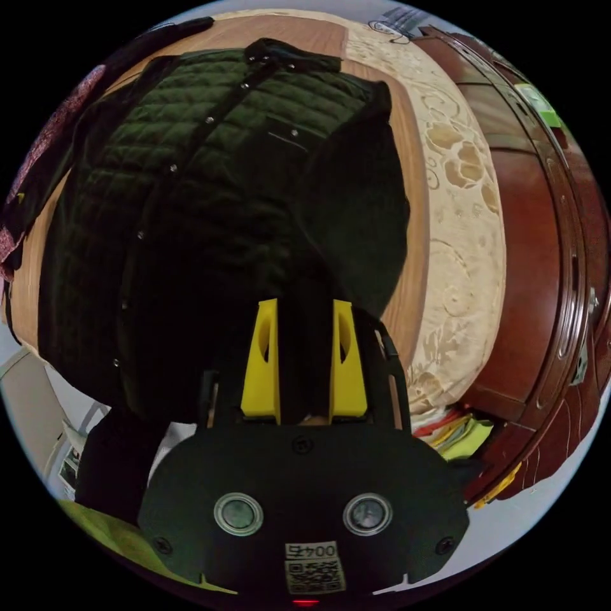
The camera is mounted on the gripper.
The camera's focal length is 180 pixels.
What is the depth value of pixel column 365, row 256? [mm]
roughly 192 millimetres
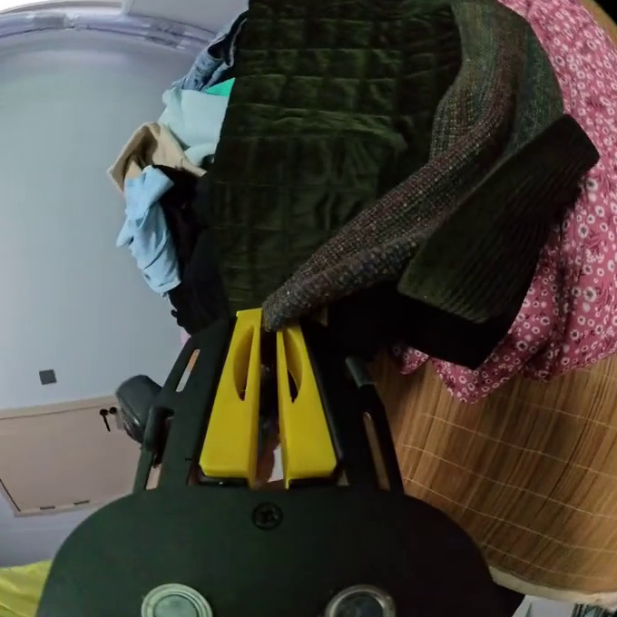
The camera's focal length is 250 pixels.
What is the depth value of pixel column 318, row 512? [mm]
roughly 44 millimetres
